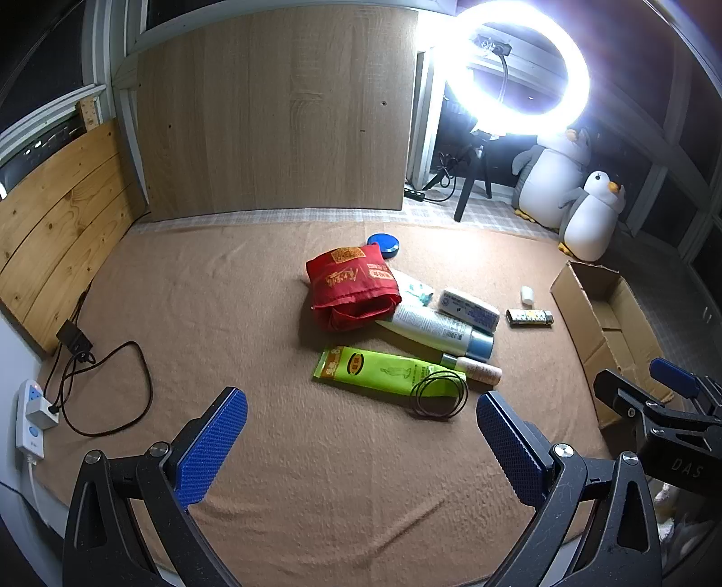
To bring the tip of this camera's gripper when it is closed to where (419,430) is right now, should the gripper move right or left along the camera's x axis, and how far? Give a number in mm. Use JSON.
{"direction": "right", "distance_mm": 60}

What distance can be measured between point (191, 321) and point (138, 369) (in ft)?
0.33

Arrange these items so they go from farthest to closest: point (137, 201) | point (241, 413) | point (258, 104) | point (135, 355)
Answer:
1. point (137, 201)
2. point (258, 104)
3. point (135, 355)
4. point (241, 413)

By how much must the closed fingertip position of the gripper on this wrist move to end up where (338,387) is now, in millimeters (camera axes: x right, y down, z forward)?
(-20, 47, 146)

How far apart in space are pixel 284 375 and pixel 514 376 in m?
0.26

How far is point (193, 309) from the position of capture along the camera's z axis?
33.3 cm

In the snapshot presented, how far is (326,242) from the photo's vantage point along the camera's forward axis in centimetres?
43.3

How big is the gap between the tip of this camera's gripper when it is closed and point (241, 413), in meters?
0.06

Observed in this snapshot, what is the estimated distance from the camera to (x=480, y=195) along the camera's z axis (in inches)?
24.24

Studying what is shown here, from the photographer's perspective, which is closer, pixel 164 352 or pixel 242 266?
pixel 164 352

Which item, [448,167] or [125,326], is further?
[448,167]

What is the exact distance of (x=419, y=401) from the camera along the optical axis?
0.27 m

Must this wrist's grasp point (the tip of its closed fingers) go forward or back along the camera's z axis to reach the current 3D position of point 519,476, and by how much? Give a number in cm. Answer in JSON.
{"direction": "back", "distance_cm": 6.5}

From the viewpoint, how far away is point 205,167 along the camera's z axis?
16.40 inches

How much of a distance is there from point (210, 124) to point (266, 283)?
326 mm

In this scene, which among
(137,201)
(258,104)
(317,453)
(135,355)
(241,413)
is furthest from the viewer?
(137,201)

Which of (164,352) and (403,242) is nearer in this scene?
(164,352)

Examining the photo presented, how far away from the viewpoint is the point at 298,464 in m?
0.22

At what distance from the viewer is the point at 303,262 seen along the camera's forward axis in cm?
40.1

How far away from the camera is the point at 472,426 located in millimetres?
248

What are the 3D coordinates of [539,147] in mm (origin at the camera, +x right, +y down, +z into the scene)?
(400, -352, 444)

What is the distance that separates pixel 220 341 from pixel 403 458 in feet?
0.79

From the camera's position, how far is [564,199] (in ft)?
1.38

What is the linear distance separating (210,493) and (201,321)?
213 millimetres

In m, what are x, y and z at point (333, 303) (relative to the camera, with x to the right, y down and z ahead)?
(-0.025, -0.004, 0.291)

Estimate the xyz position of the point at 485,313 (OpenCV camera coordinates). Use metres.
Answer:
(0.146, 0.008, 0.296)

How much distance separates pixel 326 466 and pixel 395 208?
46.2 centimetres
